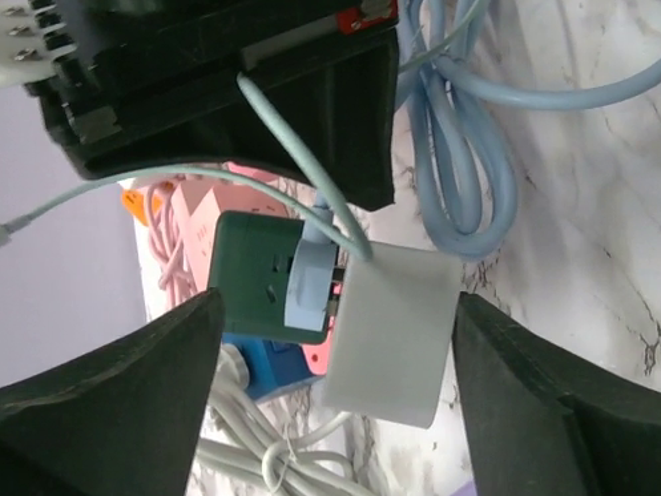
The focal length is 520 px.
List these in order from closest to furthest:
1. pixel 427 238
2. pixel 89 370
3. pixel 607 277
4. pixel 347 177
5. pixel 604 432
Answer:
1. pixel 604 432
2. pixel 89 370
3. pixel 347 177
4. pixel 607 277
5. pixel 427 238

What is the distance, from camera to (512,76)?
0.852ft

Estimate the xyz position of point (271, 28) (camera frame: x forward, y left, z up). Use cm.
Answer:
(13.1, 1.5, 5.5)

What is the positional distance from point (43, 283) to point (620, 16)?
2.110ft

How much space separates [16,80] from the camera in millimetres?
125

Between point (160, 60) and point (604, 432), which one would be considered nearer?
point (604, 432)

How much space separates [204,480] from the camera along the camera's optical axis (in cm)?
60.8

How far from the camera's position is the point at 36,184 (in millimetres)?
646

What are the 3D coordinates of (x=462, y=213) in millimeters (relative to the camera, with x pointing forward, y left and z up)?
(221, -57, 15)

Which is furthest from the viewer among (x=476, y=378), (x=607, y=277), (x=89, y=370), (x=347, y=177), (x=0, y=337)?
(x=0, y=337)

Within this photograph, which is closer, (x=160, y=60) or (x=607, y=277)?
(x=160, y=60)

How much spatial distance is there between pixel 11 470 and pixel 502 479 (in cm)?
8.6

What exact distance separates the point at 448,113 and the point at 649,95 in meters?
0.085

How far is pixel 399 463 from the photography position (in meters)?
0.352

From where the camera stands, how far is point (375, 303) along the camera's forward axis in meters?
0.132

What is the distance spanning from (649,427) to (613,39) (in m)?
0.222

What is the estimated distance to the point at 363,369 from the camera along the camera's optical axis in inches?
5.24

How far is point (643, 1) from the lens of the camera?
0.687 ft

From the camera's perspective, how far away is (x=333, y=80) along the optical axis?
0.164 m

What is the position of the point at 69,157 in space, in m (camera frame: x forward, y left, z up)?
(0.139, 0.068, 0.024)

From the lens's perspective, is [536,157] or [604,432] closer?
[604,432]

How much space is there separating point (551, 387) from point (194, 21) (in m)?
0.109

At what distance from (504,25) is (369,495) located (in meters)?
0.308
